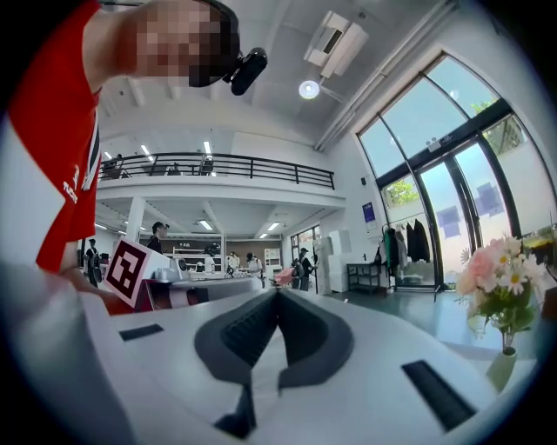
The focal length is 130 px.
how far away is the spot at pixel <325, 243> from the camera in this shot
Round it. Spell it out.
four hundred six centimetres

how far away is the spot at pixel <188, 126> from the camera in this shot
Round it. Spell it out.
three hundred twenty-nine centimetres

how far away is the spot at pixel <371, 137> from the camera in this shot
Round it. Spell it out.
three hundred seven centimetres

how far away is the spot at pixel <298, 229> from the camera in this shot
Round it. Spell it out.
six hundred thirty centimetres

how far away is the spot at pixel <204, 136> from the camera in this shot
Round it. Spell it out.
four hundred forty-six centimetres

how far away is the spot at pixel <358, 221> from the camera in this shot
Round it. Spell it out.
three hundred thirty-six centimetres

